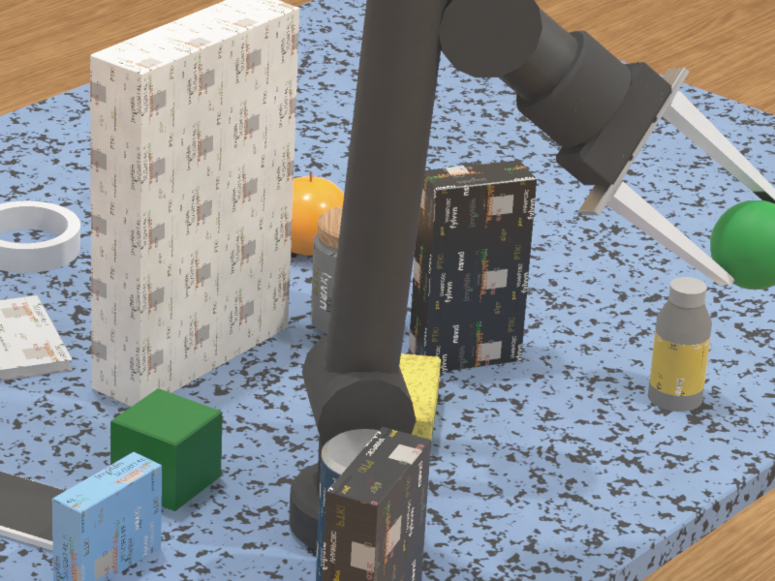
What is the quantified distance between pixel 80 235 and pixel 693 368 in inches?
23.68

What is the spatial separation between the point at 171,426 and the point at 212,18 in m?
0.339

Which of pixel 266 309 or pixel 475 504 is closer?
pixel 475 504

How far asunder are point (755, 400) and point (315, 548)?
1.466ft

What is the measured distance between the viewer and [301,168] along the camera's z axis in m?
2.483

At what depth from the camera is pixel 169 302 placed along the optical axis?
6.699 ft

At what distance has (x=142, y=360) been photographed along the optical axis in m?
2.039

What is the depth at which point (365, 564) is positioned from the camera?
5.388 ft

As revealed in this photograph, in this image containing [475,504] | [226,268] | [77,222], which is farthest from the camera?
[77,222]

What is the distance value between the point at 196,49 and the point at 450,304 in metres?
0.319

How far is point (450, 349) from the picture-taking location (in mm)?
2132

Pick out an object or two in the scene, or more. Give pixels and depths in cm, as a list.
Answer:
- bottle (681,348): 207.3 cm
- block (171,443): 190.1 cm

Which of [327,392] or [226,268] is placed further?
[226,268]

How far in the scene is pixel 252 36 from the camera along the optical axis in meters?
2.016

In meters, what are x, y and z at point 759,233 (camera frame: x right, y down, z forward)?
(0.271, -0.041, 1.834)

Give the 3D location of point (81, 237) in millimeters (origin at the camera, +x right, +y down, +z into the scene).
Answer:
(-282, -49, 2328)

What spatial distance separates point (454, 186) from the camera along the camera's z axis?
2060 mm

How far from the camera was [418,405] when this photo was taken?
2020mm
